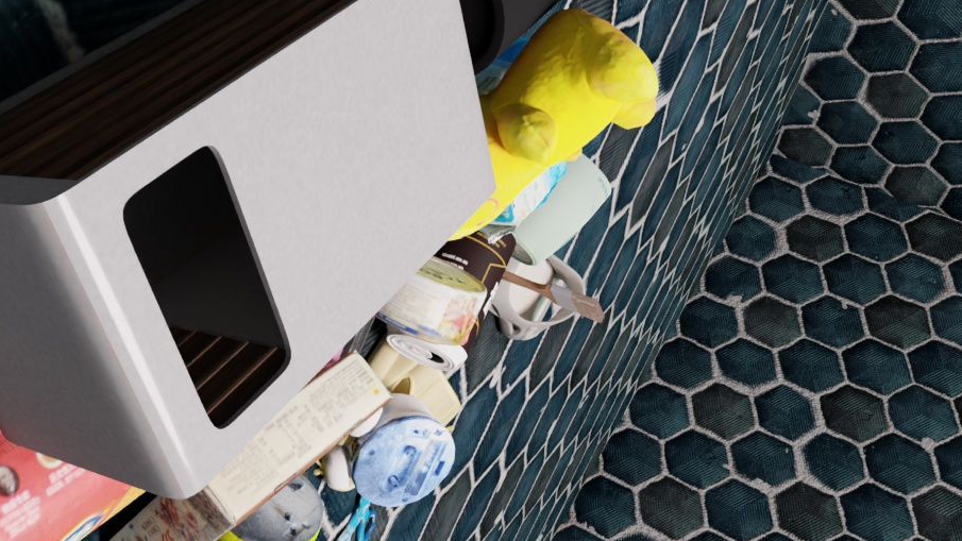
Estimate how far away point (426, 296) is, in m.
0.690
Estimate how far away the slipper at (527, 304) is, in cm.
112.1
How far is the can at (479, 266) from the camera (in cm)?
81.1
